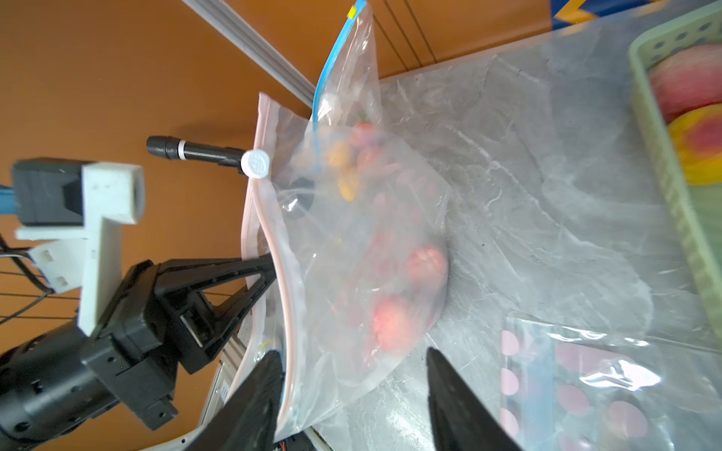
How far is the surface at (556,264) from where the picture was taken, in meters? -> 0.314 meters
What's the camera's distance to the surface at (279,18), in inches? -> 23.0 inches
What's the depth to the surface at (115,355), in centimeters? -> 12.6 centimeters
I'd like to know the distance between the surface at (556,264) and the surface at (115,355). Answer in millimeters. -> 416 millimeters
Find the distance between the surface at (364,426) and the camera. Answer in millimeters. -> 410 millimeters
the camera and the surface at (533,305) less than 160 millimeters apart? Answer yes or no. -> no
